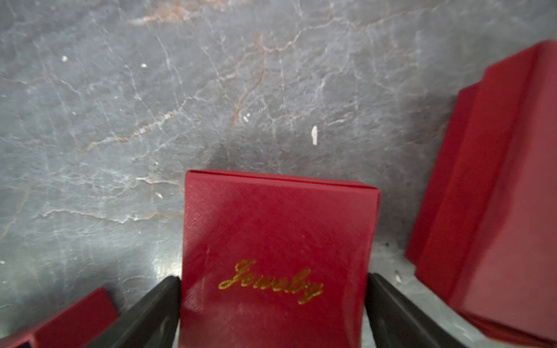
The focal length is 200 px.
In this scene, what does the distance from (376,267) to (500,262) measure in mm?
48

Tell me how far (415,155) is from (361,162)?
2.6cm

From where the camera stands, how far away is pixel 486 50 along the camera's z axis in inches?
3.61

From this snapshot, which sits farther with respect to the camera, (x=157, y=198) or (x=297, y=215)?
(x=157, y=198)

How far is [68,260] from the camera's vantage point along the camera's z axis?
11.6cm

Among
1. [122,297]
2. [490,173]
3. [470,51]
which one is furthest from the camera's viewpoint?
[122,297]

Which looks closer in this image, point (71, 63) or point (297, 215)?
point (297, 215)

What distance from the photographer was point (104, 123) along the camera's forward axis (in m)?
0.109

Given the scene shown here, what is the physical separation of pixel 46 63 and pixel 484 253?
216 mm

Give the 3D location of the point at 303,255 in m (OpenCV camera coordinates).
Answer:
(0.013, 0.033, 0.083)

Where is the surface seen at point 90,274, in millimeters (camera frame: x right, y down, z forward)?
(-108, 56, 115)

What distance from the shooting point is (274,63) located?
0.100 metres

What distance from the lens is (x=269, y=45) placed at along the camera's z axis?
0.325 ft

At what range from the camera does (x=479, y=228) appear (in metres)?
0.064

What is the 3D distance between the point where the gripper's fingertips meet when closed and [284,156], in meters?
0.060

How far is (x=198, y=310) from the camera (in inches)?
3.42

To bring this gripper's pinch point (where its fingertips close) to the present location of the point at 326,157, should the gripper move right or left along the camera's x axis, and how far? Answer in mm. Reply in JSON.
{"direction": "right", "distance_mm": 27}

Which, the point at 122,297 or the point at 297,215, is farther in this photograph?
the point at 122,297

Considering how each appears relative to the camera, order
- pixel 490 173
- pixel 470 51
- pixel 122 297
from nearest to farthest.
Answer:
1. pixel 490 173
2. pixel 470 51
3. pixel 122 297

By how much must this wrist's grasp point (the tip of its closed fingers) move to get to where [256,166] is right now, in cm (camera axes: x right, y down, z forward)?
(-1.0, -5.4, 0.8)

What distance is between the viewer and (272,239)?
3.28 inches

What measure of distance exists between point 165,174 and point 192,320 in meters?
0.069

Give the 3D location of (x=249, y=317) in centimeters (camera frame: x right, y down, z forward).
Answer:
(-1.0, 5.9, 8.5)

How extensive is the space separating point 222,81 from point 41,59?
10.5 centimetres

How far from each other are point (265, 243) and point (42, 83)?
0.150m

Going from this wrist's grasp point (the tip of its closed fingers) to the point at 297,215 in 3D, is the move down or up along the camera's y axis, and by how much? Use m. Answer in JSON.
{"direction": "up", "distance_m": 0.034}

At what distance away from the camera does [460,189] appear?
74 mm
